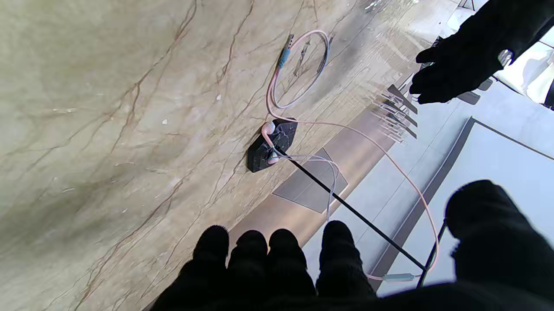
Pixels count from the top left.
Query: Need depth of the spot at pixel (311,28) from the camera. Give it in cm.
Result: I'd estimate 24.3 centimeters.
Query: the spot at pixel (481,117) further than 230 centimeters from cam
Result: nope
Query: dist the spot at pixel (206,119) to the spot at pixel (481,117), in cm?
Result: ~116.1 centimeters
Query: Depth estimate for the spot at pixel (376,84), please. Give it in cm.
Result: 63.1 centimeters, roughly.
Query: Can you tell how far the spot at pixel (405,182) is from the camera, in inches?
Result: Somewhere near 27.0 inches.
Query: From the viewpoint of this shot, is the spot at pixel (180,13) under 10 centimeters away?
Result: nope
